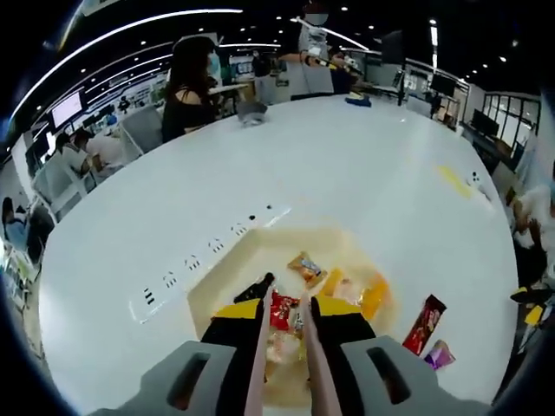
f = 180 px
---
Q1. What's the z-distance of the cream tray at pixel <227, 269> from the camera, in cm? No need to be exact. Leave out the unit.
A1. 20

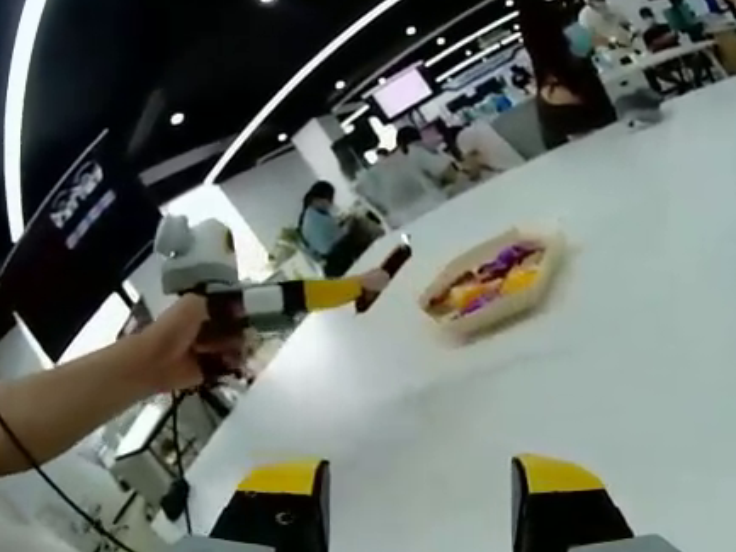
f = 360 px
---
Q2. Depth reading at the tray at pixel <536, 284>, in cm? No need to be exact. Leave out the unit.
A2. 35

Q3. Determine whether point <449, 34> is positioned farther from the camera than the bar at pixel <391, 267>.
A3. yes

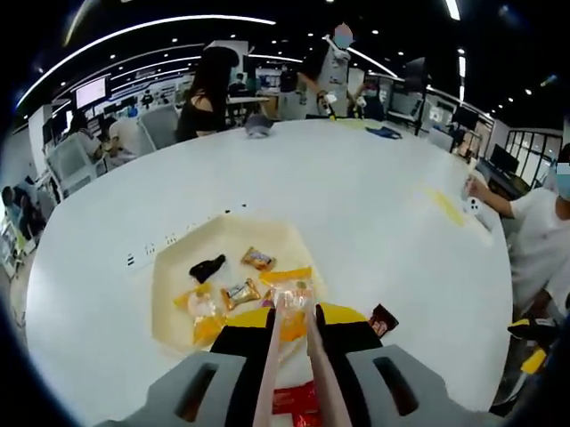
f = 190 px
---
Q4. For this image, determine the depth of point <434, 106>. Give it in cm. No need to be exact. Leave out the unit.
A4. 346

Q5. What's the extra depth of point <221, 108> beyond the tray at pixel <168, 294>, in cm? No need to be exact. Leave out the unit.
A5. 57

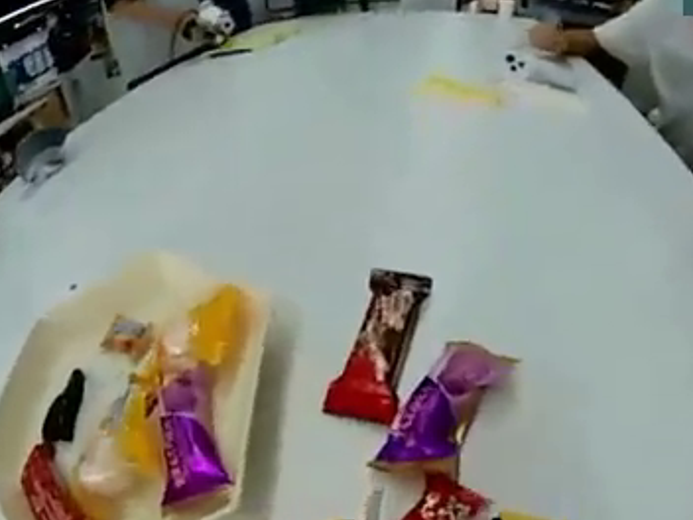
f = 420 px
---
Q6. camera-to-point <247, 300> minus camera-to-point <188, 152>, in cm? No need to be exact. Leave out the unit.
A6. -27

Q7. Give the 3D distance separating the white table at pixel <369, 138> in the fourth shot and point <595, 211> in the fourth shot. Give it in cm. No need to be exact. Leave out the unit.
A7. 24

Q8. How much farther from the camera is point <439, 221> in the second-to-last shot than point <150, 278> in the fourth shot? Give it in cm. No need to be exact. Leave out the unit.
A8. 7

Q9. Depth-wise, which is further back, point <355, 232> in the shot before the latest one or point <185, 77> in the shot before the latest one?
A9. point <185, 77> in the shot before the latest one

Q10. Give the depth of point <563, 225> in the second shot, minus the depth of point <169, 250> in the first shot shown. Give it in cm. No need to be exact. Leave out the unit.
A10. 24

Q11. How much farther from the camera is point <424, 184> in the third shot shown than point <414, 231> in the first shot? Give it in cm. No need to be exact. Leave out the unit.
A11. 24

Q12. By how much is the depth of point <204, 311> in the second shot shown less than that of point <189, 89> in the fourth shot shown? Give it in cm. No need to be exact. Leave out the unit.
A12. 52

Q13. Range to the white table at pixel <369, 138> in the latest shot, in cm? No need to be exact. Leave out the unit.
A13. 44

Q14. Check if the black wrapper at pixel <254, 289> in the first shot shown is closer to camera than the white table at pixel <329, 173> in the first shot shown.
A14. yes

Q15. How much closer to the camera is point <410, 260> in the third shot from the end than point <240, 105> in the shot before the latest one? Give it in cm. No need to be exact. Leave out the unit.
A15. 233

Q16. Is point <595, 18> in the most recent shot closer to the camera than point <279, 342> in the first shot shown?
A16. no

